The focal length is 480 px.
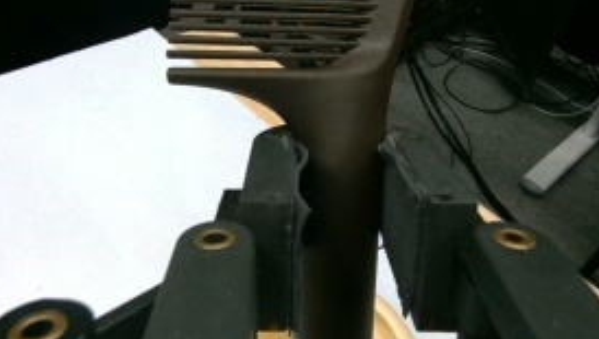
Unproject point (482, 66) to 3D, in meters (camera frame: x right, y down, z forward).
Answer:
(0.685, -0.387, 1.761)

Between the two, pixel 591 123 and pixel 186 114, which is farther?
pixel 591 123

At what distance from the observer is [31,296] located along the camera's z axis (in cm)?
31.6

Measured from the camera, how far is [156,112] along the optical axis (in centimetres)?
45.0

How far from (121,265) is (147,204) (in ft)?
0.183

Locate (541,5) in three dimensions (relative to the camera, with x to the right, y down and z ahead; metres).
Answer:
(0.765, -0.520, 1.467)

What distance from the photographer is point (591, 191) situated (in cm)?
135.6

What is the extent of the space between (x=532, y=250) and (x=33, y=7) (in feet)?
2.732

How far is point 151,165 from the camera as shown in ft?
1.323

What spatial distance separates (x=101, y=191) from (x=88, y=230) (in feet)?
0.126

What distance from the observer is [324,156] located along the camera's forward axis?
0.093m

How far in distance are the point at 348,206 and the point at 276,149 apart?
1.9 cm

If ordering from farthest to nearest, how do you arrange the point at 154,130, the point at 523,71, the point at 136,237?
the point at 523,71 → the point at 154,130 → the point at 136,237

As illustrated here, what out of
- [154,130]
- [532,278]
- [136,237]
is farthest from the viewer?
[154,130]

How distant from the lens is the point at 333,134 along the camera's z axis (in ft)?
0.300

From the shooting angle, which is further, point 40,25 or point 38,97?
point 40,25

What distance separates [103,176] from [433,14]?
1608mm

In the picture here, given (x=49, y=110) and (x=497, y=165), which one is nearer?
(x=49, y=110)

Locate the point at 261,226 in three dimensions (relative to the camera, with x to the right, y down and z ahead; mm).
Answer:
(-6, 9, 74)

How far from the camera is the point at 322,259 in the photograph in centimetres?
9.6

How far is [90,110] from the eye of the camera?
0.442 m

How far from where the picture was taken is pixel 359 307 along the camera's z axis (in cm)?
9.9

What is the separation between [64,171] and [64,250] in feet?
0.256
